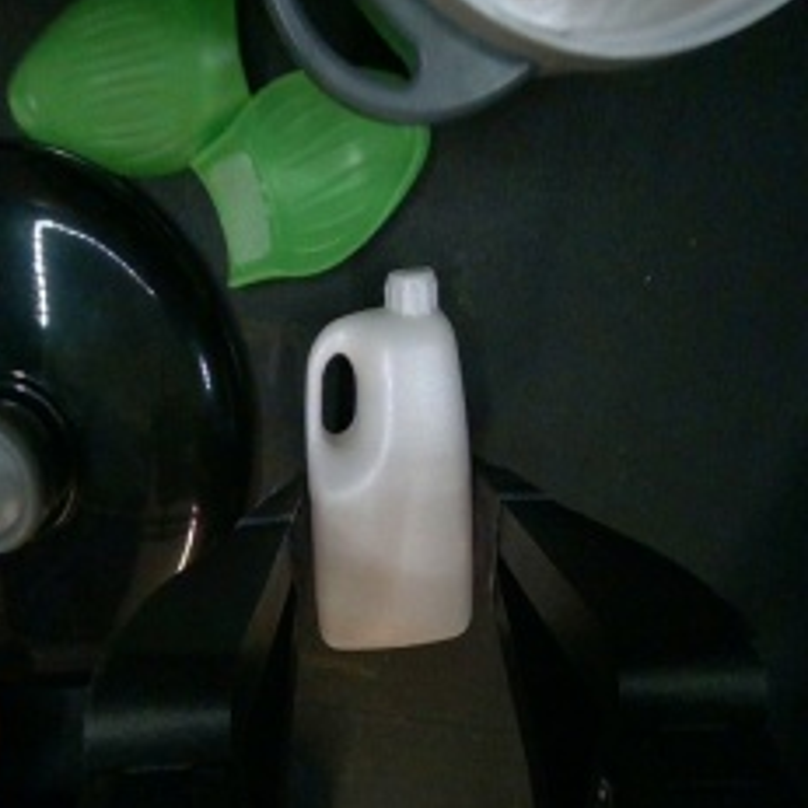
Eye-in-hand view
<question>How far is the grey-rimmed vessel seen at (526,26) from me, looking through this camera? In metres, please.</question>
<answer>0.086</answer>
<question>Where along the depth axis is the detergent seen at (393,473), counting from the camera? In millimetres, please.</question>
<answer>129</answer>
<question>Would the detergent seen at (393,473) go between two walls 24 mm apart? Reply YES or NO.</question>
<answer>NO</answer>
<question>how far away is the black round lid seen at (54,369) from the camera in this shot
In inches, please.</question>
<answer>5.3</answer>
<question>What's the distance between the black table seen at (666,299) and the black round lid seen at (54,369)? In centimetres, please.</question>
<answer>16.2</answer>
